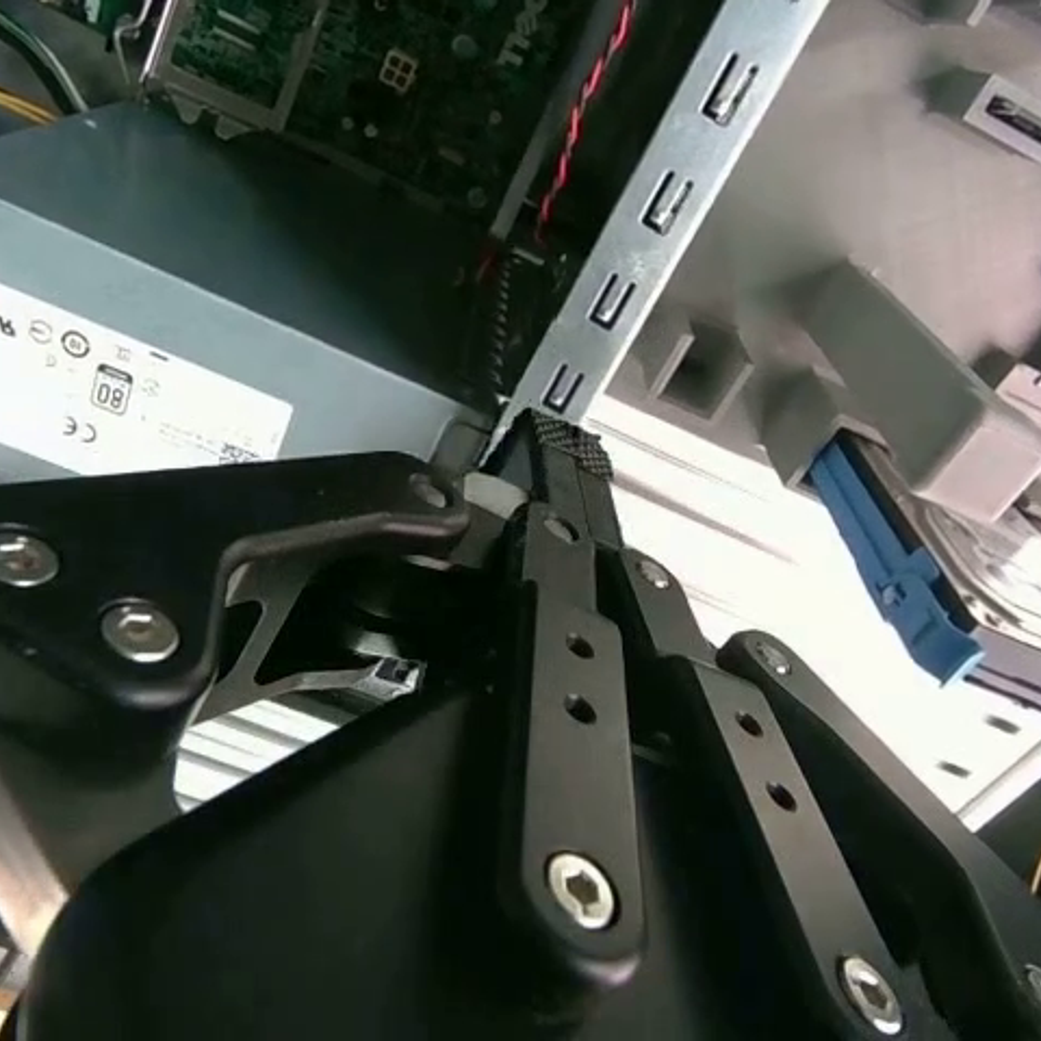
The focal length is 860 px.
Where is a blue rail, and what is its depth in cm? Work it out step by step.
Location: (890, 556)
Opposite edges: (863, 578), (918, 548)
Size in pixels = sqrt((918 - 863)^2 + (578 - 548)^2) = 63 px
Real size ≈ 2.0 cm
Depth = focal length * real size / size in pixels = 860 * 2.0 / 63 = 27.3 cm
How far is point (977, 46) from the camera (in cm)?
29.2
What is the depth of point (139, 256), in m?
0.194
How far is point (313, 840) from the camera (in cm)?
6.6
